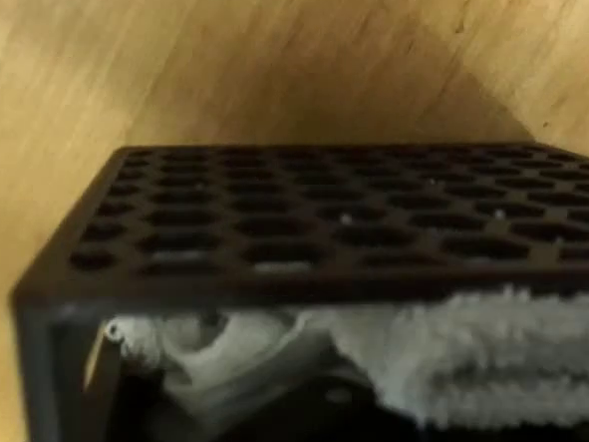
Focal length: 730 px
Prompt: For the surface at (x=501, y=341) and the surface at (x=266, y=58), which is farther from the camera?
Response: the surface at (x=266, y=58)

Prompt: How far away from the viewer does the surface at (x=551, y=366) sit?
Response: 100 mm

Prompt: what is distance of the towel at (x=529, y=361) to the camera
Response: 100 mm

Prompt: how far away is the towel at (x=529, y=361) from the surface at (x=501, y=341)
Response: 6 mm

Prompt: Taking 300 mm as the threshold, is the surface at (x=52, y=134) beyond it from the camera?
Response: no

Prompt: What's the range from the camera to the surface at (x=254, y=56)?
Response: 219 mm

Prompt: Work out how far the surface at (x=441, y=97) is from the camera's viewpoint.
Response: 229 mm

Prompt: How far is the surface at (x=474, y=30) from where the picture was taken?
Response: 225 mm

